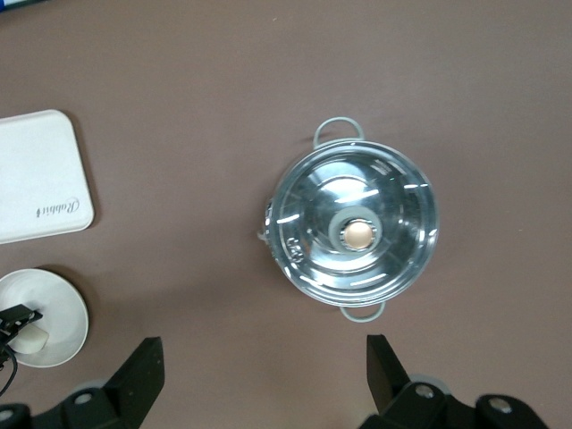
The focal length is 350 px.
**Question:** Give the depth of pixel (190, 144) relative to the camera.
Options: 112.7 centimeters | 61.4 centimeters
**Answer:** 61.4 centimeters

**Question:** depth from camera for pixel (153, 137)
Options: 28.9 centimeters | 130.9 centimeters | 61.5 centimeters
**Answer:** 61.5 centimeters

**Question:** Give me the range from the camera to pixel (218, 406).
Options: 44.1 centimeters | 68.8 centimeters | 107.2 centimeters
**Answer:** 68.8 centimeters

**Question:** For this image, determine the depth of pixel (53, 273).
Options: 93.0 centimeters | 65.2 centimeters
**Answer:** 65.2 centimeters

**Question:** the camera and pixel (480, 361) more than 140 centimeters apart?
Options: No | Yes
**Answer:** No

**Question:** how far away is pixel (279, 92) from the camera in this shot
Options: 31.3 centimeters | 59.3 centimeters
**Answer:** 59.3 centimeters

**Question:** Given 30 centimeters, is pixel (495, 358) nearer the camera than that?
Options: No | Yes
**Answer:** No

